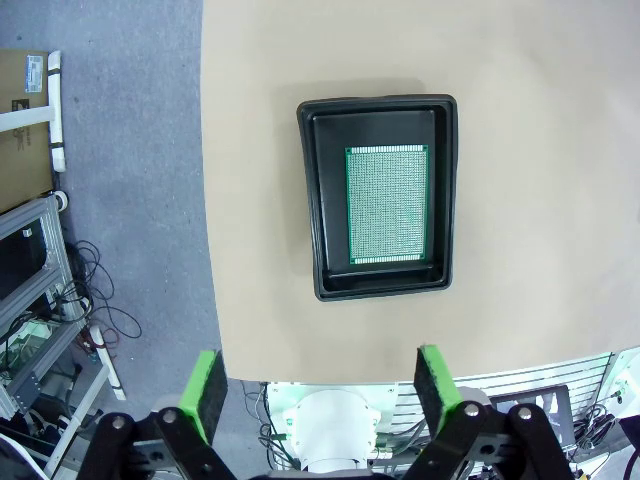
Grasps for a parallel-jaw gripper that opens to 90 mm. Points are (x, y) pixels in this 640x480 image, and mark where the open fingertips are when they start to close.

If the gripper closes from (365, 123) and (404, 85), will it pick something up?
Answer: No

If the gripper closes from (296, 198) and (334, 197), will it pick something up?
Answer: Yes

